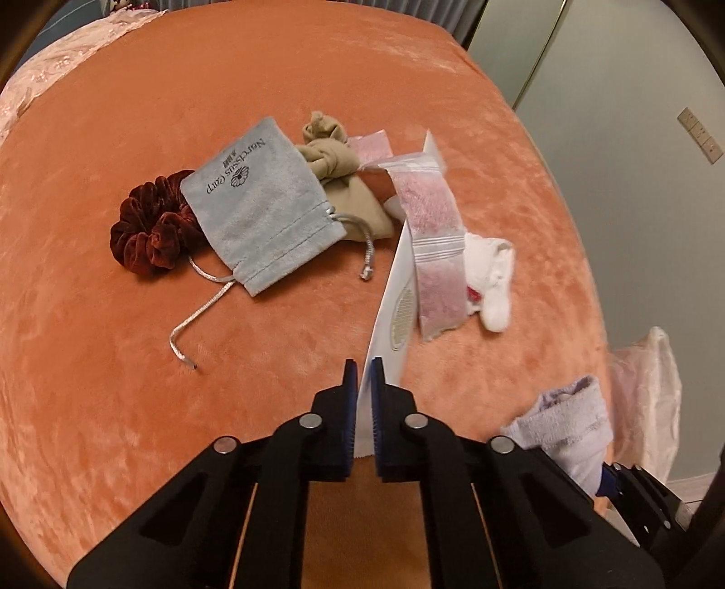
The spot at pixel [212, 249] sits 16.4 cm from the camera.
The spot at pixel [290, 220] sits 15.2 cm from the camera.
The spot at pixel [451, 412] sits 15.5 cm from the camera.
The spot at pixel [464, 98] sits 35.0 cm from the camera.
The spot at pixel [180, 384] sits 12.6 cm from the camera.
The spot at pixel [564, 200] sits 109.7 cm from the camera.
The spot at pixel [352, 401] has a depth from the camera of 9.4 cm.
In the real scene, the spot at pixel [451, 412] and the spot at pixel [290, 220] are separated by 15.0 cm, point to point.
